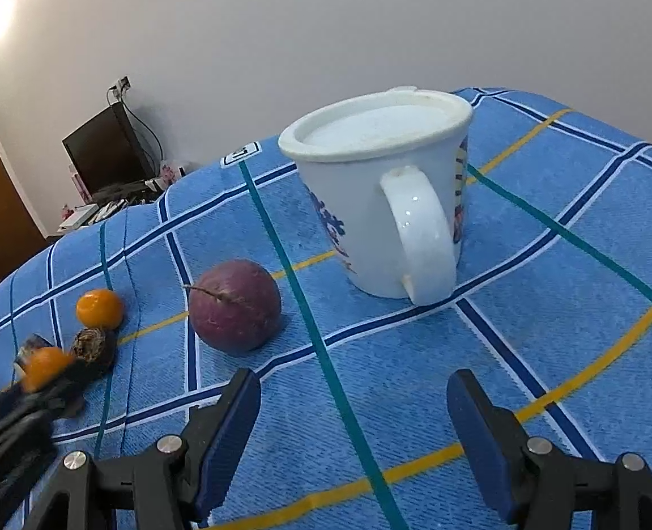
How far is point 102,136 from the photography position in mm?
1489

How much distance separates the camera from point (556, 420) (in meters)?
0.11

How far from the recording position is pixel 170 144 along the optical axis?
1.54 m

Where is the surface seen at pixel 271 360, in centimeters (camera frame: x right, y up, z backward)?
(-3.0, -5.1, -18.2)

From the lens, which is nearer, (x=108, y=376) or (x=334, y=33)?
(x=108, y=376)

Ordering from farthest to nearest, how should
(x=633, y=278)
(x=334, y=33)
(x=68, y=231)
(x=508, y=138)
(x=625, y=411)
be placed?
1. (x=68, y=231)
2. (x=334, y=33)
3. (x=508, y=138)
4. (x=633, y=278)
5. (x=625, y=411)

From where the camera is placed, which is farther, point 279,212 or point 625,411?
point 279,212

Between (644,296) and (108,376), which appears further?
(108,376)

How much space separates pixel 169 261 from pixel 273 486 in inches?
7.82

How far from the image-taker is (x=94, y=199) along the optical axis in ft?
6.22

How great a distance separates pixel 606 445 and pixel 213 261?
0.894 feet

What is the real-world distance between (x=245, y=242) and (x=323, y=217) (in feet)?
0.33

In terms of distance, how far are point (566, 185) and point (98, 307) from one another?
1.139 ft

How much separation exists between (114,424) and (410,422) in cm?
17.9

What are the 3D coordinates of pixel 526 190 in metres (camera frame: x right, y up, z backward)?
(0.131, 0.051, -0.200)

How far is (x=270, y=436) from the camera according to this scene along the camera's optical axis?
14.5 cm

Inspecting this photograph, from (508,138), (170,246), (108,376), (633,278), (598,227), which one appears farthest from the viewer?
(170,246)

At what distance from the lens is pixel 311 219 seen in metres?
0.26

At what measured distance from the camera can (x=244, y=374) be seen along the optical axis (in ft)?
0.35

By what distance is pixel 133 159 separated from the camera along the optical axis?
1513 millimetres

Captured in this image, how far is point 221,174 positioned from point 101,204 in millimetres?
2098

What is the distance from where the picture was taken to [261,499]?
0.12m

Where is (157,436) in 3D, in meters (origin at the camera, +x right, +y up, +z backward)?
(-0.095, -0.093, -0.160)
